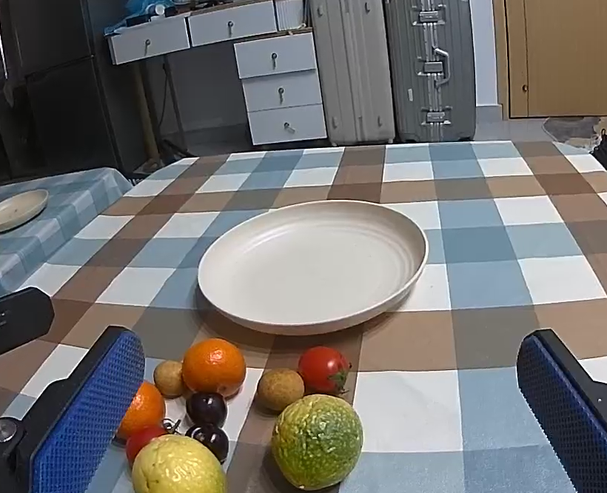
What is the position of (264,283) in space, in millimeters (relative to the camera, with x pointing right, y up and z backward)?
(-34, -33, -401)

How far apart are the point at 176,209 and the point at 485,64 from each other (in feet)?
7.151

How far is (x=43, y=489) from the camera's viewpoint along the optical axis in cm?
6.2

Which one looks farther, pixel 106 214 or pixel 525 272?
pixel 106 214

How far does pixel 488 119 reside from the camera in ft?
7.607

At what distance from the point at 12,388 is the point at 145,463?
204 millimetres

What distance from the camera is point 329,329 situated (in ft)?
1.020

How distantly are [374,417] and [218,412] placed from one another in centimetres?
9.4

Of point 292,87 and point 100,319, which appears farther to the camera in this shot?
point 292,87

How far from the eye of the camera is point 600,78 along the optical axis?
6.807 feet

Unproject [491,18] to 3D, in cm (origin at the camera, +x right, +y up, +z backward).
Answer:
(99.6, 120.4, -204.7)

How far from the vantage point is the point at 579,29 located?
1.961m

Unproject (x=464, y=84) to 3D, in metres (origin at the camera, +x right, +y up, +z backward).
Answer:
(0.683, 0.682, -1.754)

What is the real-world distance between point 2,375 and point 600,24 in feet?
9.317

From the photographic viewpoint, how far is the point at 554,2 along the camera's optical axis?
75.46 inches

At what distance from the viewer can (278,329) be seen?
1.036 feet

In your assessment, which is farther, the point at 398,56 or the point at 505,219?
the point at 398,56

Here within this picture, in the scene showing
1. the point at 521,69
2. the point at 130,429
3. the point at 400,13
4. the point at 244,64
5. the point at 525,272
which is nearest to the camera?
the point at 130,429

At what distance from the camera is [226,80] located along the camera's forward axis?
2.327 metres

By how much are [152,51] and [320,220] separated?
5.911 feet

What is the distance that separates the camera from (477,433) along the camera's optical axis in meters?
0.232

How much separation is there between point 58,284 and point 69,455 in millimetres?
446

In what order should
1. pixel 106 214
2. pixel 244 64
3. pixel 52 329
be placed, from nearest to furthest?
pixel 52 329, pixel 106 214, pixel 244 64
